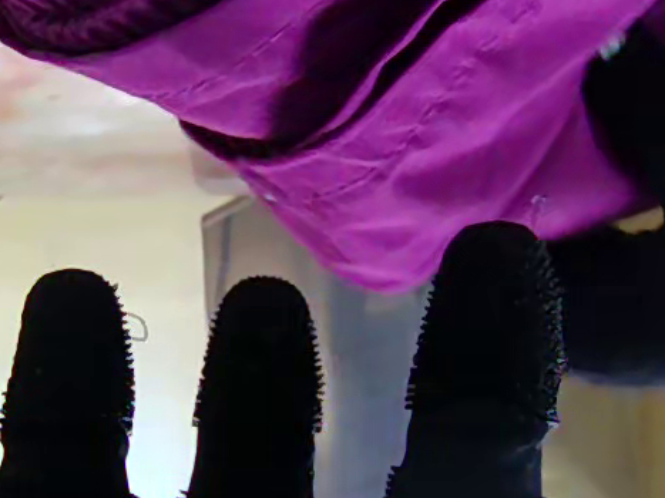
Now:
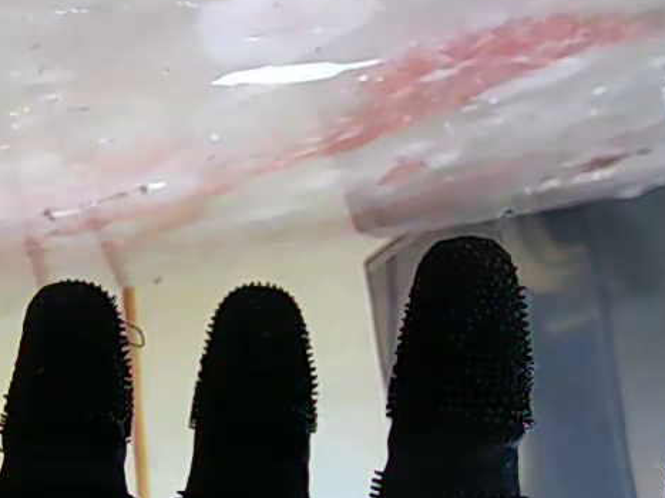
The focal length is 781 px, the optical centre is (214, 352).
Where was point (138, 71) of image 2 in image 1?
out of view
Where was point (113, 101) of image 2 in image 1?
out of view
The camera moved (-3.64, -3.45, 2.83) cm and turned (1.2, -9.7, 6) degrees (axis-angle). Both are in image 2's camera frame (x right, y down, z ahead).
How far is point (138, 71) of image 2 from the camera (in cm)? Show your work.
Same point in image 1: out of view, so can't triangulate
Depth by eye ≈ 16.2 cm
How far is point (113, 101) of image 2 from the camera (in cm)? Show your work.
Same point in image 1: out of view, so can't triangulate
Depth by eye ≈ 17.5 cm
